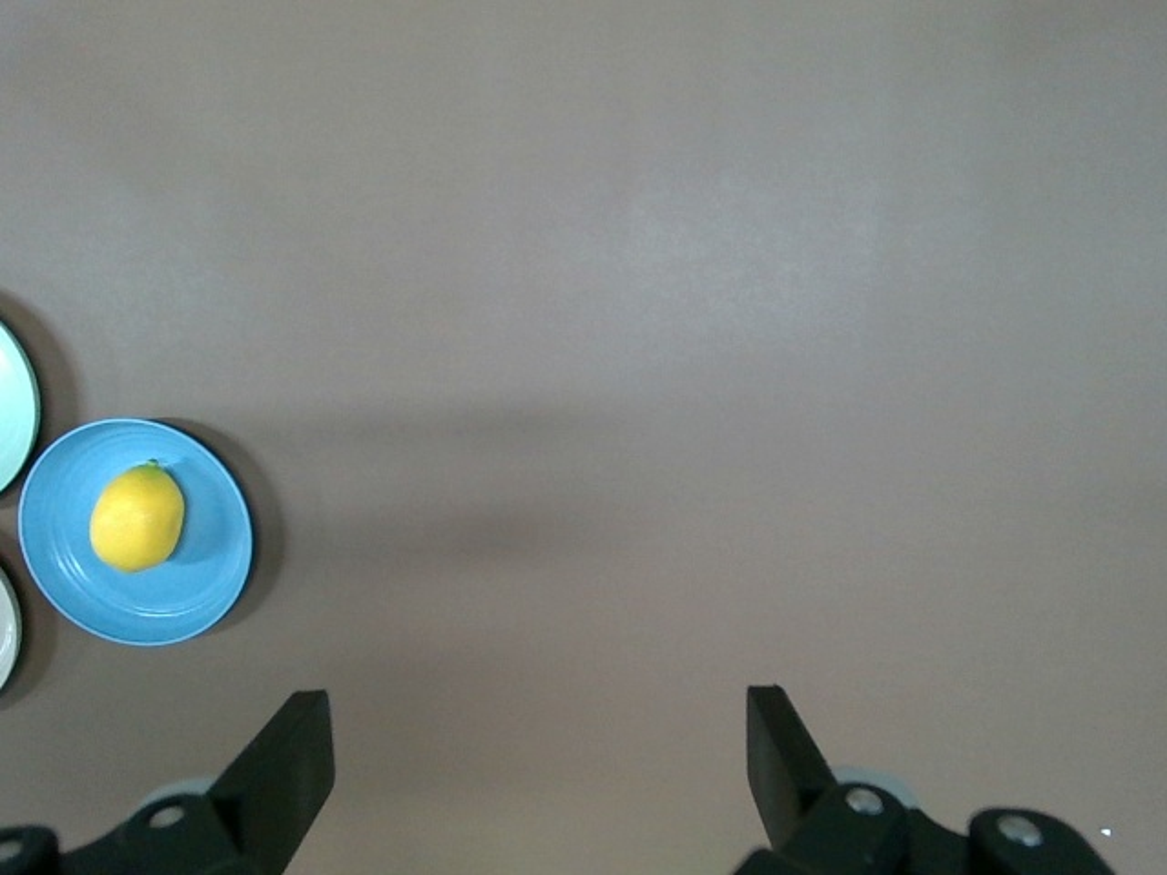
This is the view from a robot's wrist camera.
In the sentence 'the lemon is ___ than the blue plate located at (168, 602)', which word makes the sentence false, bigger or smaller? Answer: Bigger.
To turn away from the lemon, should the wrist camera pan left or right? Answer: Right.
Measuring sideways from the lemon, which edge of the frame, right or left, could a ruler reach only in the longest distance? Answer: Right.
